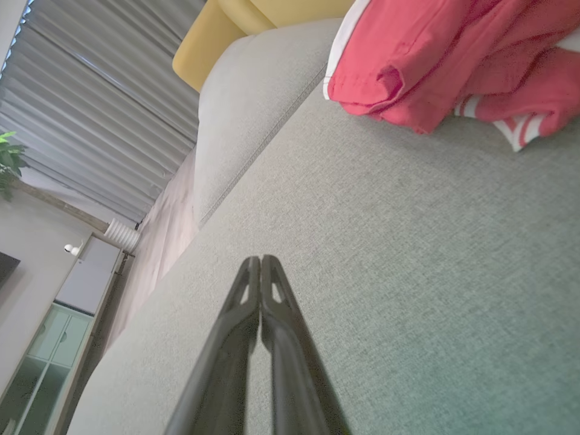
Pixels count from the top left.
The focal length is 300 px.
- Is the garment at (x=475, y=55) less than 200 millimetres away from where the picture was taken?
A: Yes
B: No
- A
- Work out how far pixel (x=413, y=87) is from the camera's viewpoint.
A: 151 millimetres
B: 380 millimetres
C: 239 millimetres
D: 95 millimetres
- A
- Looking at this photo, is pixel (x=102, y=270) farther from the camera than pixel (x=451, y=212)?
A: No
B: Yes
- B
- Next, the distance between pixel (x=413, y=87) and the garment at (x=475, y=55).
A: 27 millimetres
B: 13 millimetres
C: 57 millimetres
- A
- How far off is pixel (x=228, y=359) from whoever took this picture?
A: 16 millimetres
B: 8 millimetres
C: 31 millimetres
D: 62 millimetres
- D
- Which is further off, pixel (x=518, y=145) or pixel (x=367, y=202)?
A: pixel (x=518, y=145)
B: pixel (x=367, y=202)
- B
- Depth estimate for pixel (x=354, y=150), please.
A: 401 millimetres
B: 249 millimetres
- B
